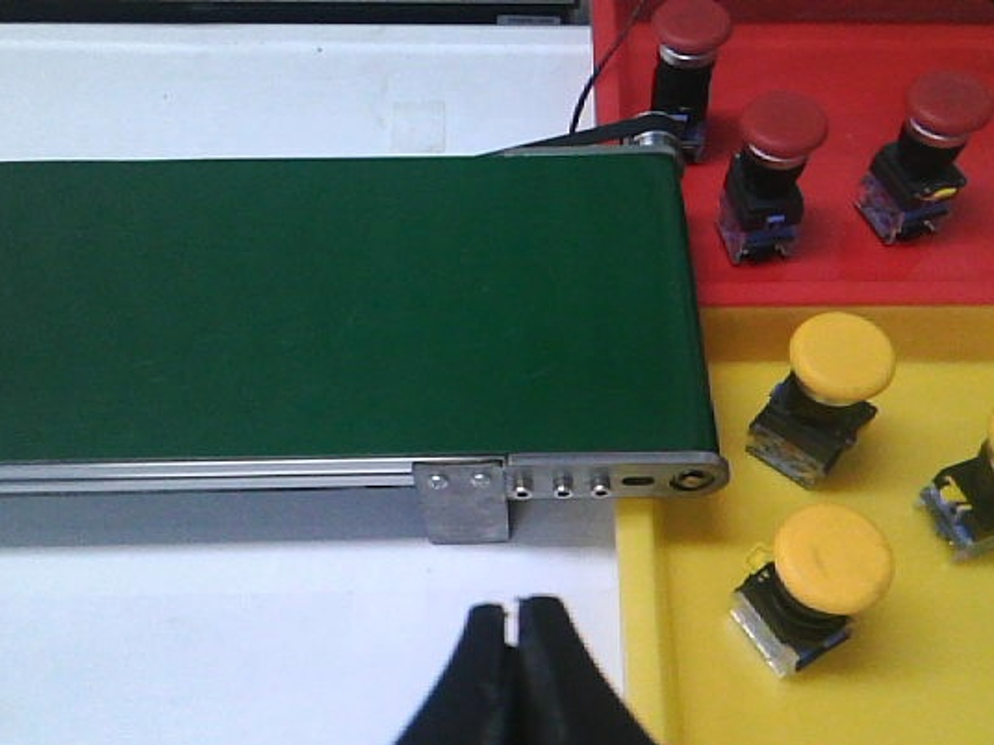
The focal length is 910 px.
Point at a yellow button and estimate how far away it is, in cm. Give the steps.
Position in the image: (835, 560)
Opposite edges: (794, 597), (870, 521)
Size in the image = sqrt((870 - 794)**2 + (597 - 521)**2) = 107 px
Real size ~ 3.7 cm
Depth = focal length * real size / size in the image = 910 * 3.7 / 107 = 31.5 cm
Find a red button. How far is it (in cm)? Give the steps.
Position in the image: (698, 37)
Opposite edges: (655, 27), (731, 27)
Size in the image = 731 - 655 = 76 px
Real size ~ 3.5 cm
Depth = focal length * real size / size in the image = 910 * 3.5 / 76 = 41.9 cm
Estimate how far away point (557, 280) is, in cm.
36.6
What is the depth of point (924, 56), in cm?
53.3
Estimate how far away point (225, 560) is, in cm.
38.3
